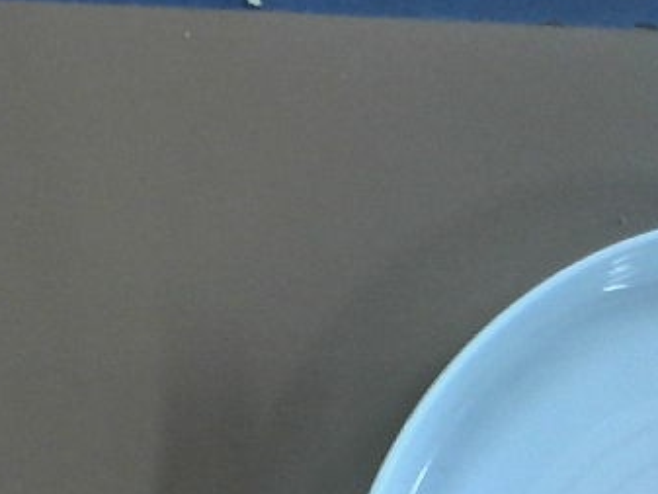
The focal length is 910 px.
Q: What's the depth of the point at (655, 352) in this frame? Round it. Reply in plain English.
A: Somewhere near 8 in.
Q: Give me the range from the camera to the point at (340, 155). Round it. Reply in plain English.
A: I'd say 8 in.
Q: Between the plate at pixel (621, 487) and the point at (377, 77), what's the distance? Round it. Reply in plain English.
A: Approximately 4 in.
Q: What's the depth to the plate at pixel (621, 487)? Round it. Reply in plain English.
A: It's roughly 8 in from the lens.
